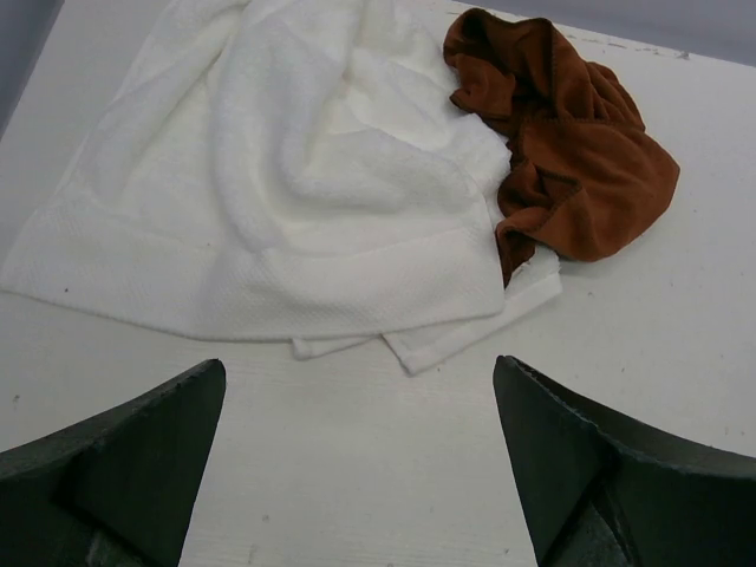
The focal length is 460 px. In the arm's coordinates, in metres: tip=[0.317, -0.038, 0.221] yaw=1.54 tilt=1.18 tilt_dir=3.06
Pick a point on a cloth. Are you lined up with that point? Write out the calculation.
Cloth: pixel (421, 349)
Spot straight below the gripper: (335, 412)
Error right in the picture ≈ 0.066 m
Error up in the picture ≈ 0.050 m
Picture right, in the arm's axes = (cos(yaw), sin(yaw)) = (cos(1.54), sin(1.54)) = (0.031, 1.000)
Picture up, in the arm's axes = (-sin(yaw), cos(yaw)) = (-1.000, 0.031)
Move = error right × picture right + error up × picture up = 0.066 × (0.031, 1.000) + 0.050 × (-1.000, 0.031) = (-0.048, 0.068) m
Goal = tip + move = (0.317, -0.038) + (-0.048, 0.068) = (0.269, 0.030) m
Length of the move = √((-0.048)² + 0.068²) = 0.083 m
Lined up (within 0.02 m)? 0.083 ≥ 0.02, so no
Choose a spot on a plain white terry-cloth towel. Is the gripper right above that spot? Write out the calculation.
Plain white terry-cloth towel: pixel (281, 180)
Spot straight below the gripper: (335, 412)
Error right in the picture ≈ -0.052 m
Error up in the picture ≈ 0.181 m
Picture right, in the arm's axes = (cos(yaw), sin(yaw)) = (cos(1.54), sin(1.54)) = (0.031, 1.000)
Picture up, in the arm's axes = (-sin(yaw), cos(yaw)) = (-1.000, 0.031)
Move = error right × picture right + error up × picture up = -0.052 × (0.031, 1.000) + 0.181 × (-1.000, 0.031) = (-0.183, -0.046) m
Goal = tip + move = (0.317, -0.038) + (-0.183, -0.046) = (0.134, -0.084) m
Length of the move = √((-0.183)² + (-0.046)²) = 0.189 m
Lined up (within 0.02 m)? 0.189 ≥ 0.02, so no
